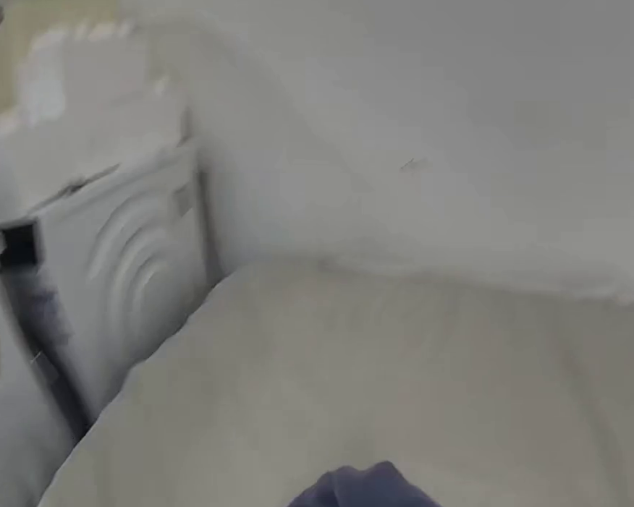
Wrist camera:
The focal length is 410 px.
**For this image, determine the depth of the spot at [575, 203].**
979 mm.

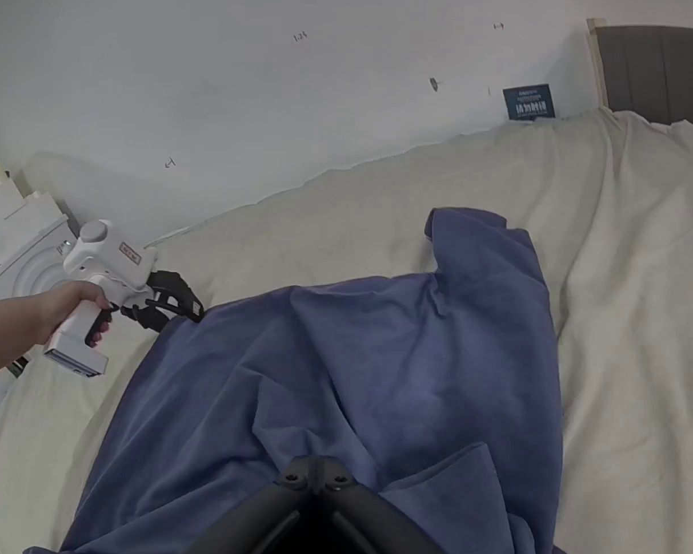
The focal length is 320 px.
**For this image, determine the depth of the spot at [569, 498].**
140 mm.

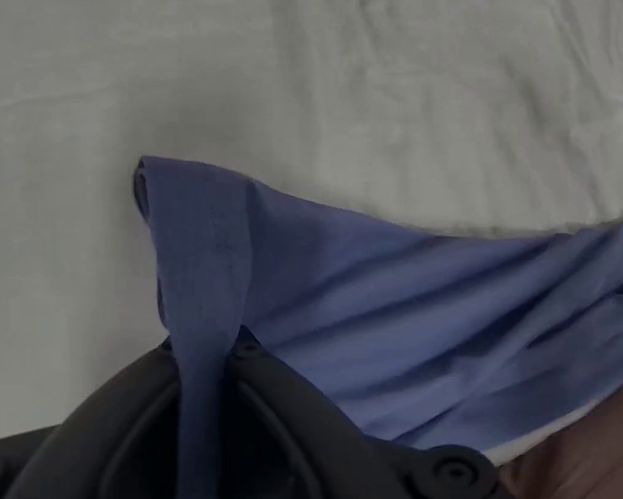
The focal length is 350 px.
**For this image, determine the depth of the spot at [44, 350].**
168 mm.

